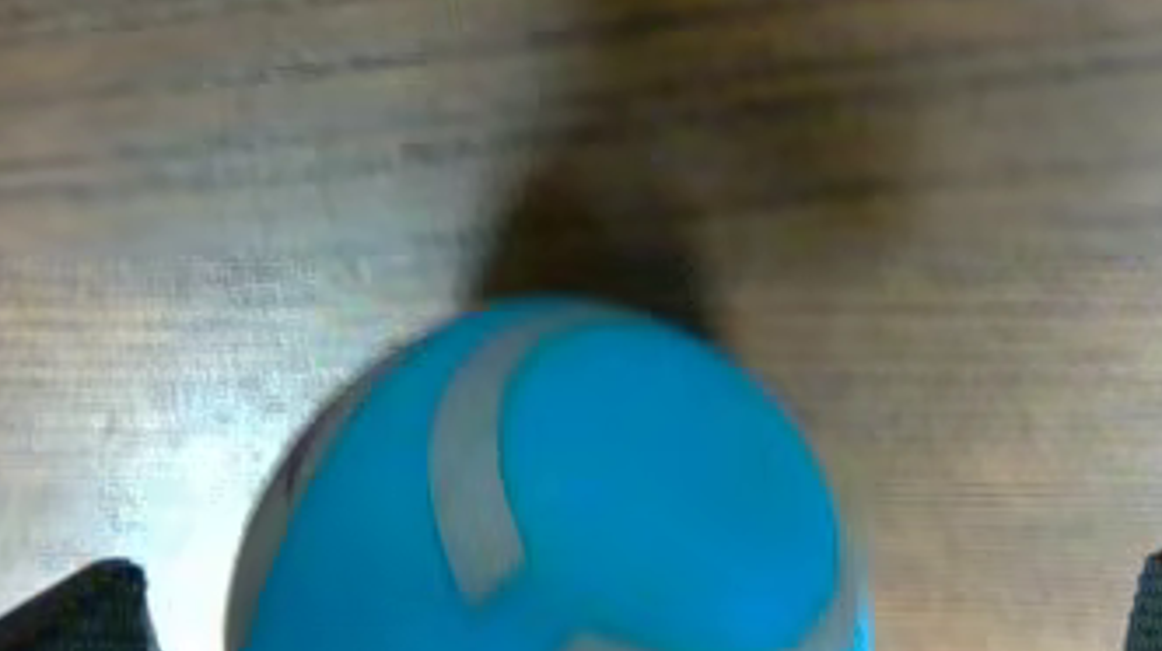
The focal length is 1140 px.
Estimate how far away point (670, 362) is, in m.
0.103
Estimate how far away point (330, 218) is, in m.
0.134
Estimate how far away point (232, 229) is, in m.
0.137
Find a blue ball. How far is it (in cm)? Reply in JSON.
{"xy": [554, 610], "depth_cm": 8.5}
